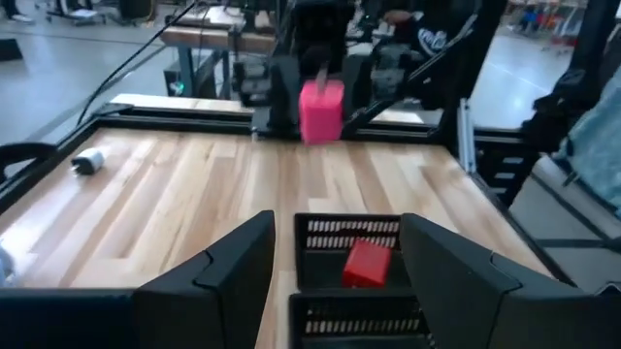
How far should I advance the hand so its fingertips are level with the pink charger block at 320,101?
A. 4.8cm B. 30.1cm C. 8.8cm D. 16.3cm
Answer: D
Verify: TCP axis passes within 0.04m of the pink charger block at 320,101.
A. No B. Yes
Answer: B
